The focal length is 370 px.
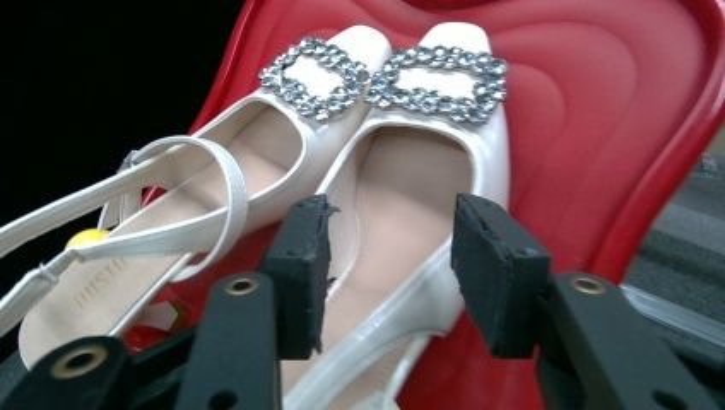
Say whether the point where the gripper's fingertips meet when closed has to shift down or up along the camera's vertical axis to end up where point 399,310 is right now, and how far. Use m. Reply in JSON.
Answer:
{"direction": "down", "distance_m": 0.028}

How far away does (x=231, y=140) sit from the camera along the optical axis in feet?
0.714

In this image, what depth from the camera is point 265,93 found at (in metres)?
0.190

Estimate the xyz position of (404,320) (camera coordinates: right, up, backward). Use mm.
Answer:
(14, -39, -125)

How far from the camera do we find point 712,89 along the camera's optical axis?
15.2 cm

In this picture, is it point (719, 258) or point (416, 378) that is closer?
point (416, 378)

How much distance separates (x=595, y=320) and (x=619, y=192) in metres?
0.125

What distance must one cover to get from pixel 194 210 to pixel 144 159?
0.035m

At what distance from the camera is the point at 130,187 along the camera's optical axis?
184mm

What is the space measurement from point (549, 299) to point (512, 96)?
5.49 inches

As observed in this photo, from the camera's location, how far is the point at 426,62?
6.85 inches

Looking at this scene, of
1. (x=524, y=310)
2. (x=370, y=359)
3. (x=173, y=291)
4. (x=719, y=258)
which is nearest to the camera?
(x=524, y=310)

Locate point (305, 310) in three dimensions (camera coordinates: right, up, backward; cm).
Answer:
(-1.1, -2.1, -7.5)

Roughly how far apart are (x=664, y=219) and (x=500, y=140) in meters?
1.669

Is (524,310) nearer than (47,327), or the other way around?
(524,310)

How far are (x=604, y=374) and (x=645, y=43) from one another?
0.179 m

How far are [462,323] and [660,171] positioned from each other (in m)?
0.104

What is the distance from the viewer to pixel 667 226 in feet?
4.557

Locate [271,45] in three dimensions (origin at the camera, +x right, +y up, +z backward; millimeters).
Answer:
(-63, 112, -259)

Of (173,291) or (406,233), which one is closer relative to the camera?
(406,233)

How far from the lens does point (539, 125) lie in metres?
0.177

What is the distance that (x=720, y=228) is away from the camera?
136.5 cm

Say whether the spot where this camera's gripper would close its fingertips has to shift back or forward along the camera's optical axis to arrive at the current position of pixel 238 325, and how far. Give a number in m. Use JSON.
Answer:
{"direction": "back", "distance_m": 0.052}

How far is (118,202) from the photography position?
189 mm

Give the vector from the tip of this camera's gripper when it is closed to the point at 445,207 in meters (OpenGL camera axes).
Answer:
(0.031, 0.005, -0.063)

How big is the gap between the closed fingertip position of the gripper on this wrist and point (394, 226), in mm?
70

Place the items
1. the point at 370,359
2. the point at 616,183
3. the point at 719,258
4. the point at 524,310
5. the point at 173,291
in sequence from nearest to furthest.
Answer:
the point at 524,310, the point at 370,359, the point at 616,183, the point at 173,291, the point at 719,258
